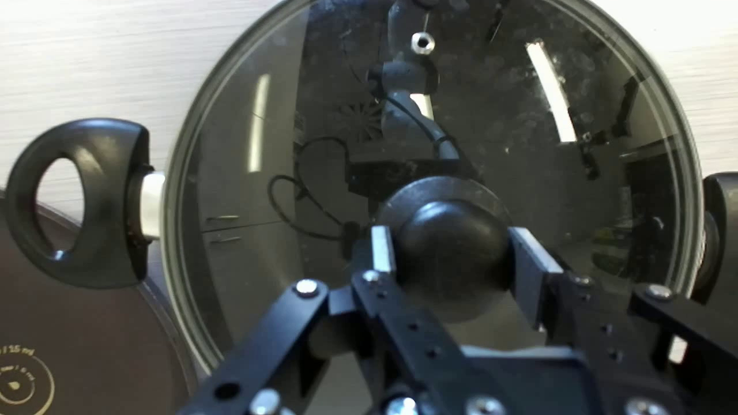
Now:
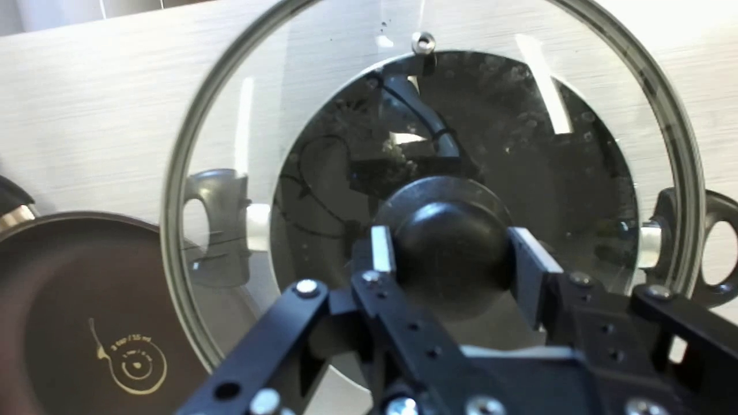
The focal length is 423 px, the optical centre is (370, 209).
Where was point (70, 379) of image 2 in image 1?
out of view
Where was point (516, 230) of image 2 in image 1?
moved
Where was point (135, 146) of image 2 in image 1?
[16, 95]
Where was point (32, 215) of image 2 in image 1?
out of view
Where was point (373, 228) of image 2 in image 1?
moved
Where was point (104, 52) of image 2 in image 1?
out of view
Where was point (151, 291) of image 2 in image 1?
[35, 290]
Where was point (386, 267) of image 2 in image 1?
moved
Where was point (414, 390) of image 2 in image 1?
on the gripper
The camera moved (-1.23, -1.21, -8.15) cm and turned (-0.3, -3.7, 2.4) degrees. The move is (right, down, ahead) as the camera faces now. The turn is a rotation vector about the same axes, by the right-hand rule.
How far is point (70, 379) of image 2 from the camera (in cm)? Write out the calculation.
Same point in image 1: out of view, so can't triangulate
Depth ≈ 43.3 cm
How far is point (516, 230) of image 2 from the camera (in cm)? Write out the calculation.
Same point in image 1: it moved, so can't triangulate
Depth ≈ 16.4 cm
